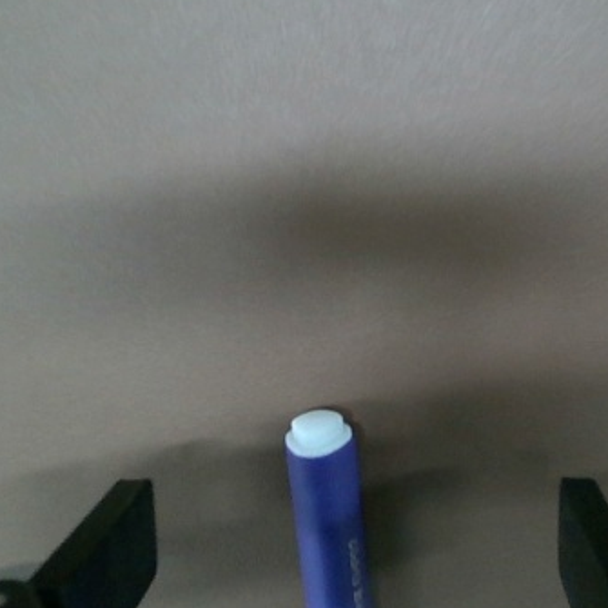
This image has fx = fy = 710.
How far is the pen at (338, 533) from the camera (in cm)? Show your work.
Real size: about 1.5 cm
Edges: (296, 539), (363, 531)
Apparent size = sqrt((363 - 296)^2 + (539 - 531)^2) = 67 px
Depth = focal length * real size / apparent size = 710 * 1.5 / 67 = 15.9 cm
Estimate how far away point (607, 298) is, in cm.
15.5
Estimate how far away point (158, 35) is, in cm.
14.6
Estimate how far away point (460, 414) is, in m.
0.161
